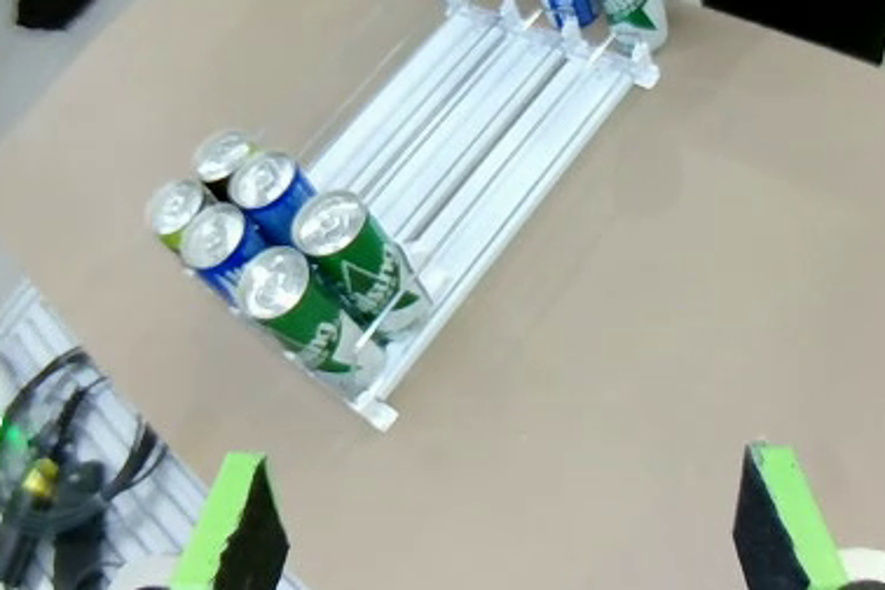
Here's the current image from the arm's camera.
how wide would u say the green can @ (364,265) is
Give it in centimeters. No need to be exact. Around 5 cm, I'd say.
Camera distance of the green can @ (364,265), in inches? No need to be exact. 22 in or so.
